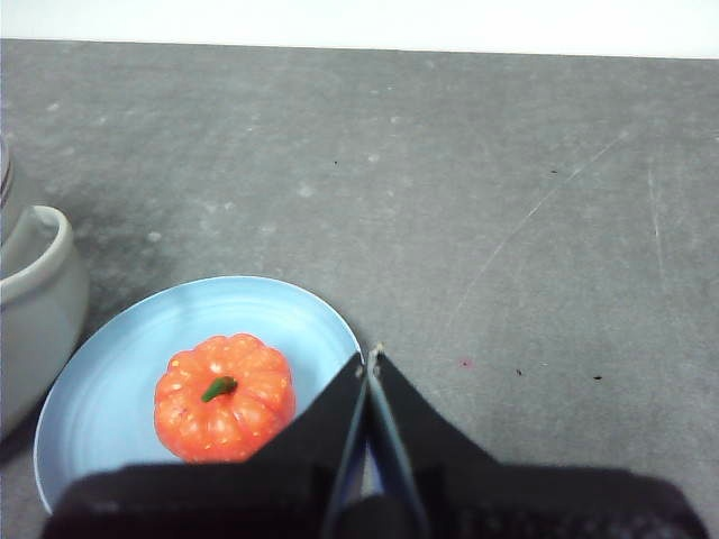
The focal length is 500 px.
Q1. How far into the scene is the plate at (100,393), counting from the camera? Reply in plain English.
A1. 33.6 centimetres.

Q2. Which of these two is further from the camera: the spot at (89,34), the spot at (312,109)? Reply in plain English.
A2. The spot at (89,34) is further away.

Q3. Give a pixel on the pumpkin, and its distance along the optical axis in cm.
A3. (226,398), 27.7 centimetres

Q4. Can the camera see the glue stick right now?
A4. no

